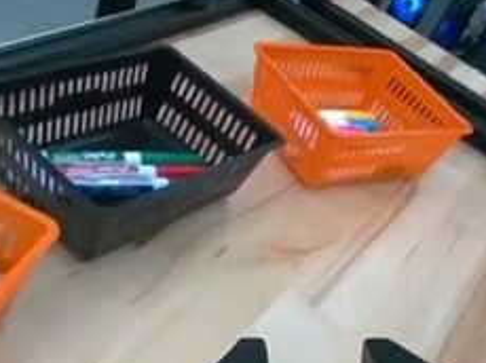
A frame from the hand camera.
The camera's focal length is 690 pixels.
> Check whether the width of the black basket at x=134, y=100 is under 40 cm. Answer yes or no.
yes
